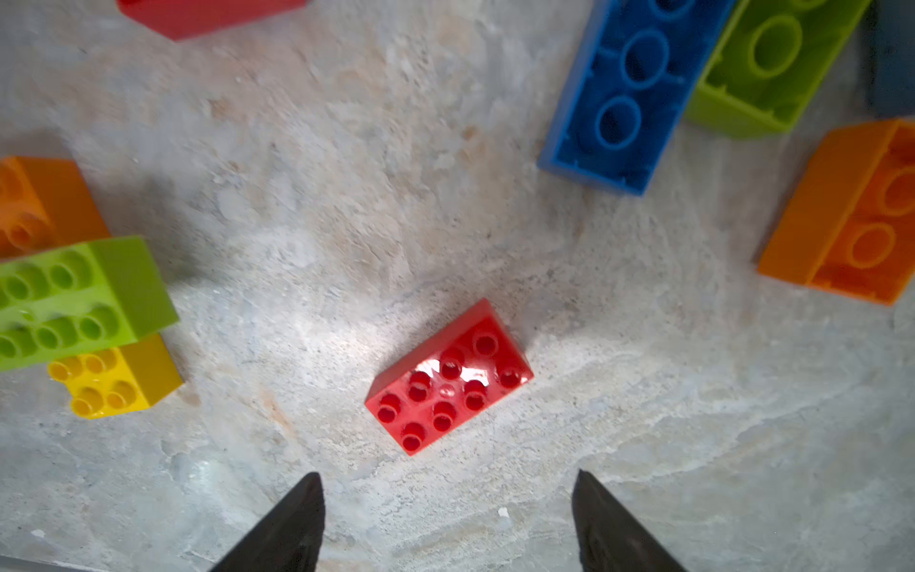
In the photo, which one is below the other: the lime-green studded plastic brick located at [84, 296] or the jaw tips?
The jaw tips.
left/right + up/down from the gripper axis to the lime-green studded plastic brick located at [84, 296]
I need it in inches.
4.6 in left / 1.7 in up.
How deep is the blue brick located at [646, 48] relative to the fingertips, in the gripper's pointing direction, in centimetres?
5.3 cm.
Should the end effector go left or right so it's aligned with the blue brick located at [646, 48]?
Right.
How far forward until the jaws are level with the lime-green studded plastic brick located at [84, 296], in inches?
1.2 in.
